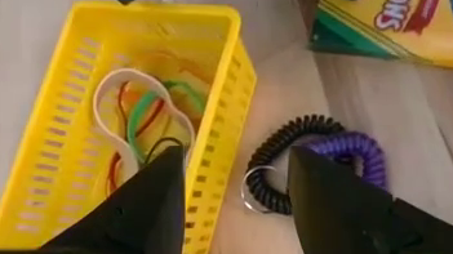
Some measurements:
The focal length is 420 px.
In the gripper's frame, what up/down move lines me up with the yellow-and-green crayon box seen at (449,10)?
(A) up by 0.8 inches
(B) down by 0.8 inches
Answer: A
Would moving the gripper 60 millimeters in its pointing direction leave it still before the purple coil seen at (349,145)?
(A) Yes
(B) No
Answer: A
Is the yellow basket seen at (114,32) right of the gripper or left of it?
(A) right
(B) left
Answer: B
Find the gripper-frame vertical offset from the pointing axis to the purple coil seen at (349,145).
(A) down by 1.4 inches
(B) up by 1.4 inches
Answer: A
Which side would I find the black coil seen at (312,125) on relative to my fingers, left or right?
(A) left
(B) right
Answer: B
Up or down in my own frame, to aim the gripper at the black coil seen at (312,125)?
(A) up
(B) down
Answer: B
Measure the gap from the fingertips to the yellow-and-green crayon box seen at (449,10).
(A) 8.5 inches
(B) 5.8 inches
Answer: B
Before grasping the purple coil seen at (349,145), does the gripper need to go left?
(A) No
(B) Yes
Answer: A
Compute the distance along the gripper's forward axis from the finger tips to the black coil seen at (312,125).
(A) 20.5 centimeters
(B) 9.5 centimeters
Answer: B
